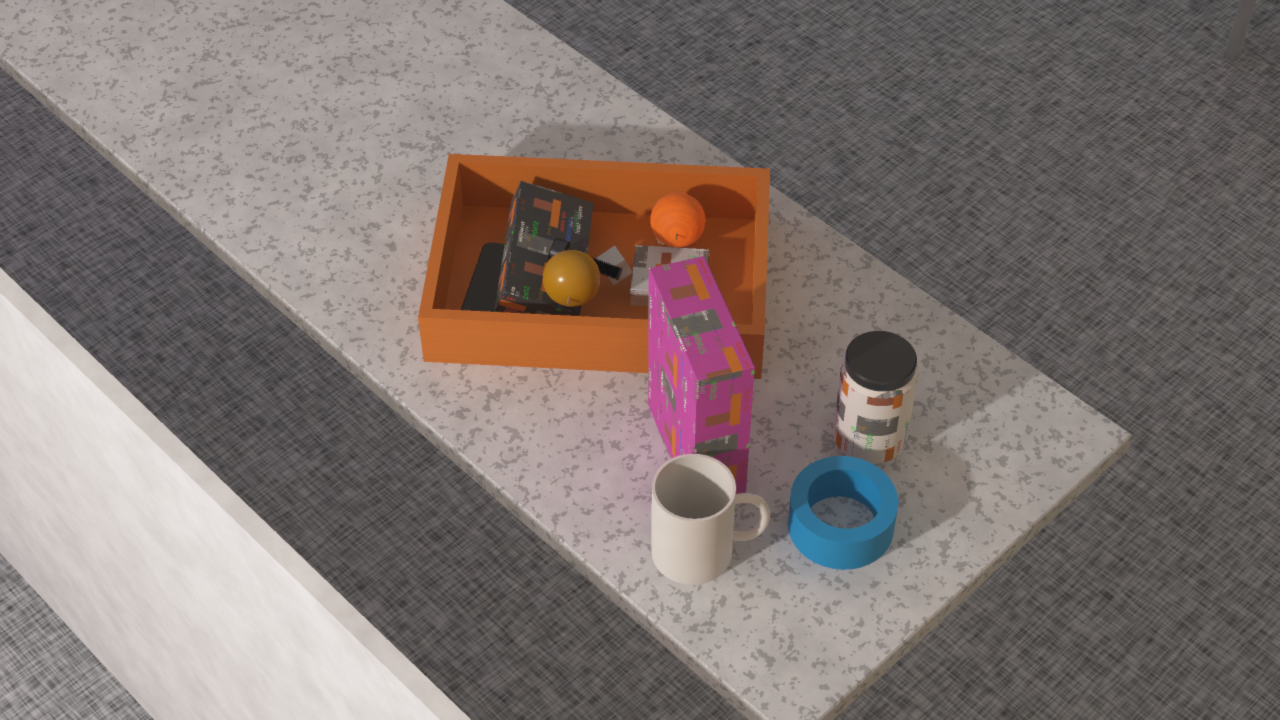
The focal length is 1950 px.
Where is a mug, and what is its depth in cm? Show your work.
Position in the image: (697, 498)
Edges: (653, 558), (733, 477)
Span in the image = sqrt((733 - 653)^2 + (558 - 477)^2) = 114 px
Actual span: about 11.9 cm
Distance = focal length * actual span / span in the image = 1950 * 11.9 / 114 = 203.6 cm
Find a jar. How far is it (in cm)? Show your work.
Position in the image: (875, 396)
Edges: (868, 461), (884, 331)
Span in the image = sqrt((884 - 868)^2 + (461 - 331)^2) = 131 px
Actual span: about 14.6 cm
Distance = focal length * actual span / span in the image = 1950 * 14.6 / 131 = 217.3 cm
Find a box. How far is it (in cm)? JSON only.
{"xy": [533, 245], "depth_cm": 222.9}
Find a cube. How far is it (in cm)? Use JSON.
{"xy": [616, 260], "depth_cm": 222.5}
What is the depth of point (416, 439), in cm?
312.1
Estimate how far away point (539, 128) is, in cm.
244.4
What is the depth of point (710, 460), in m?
1.967
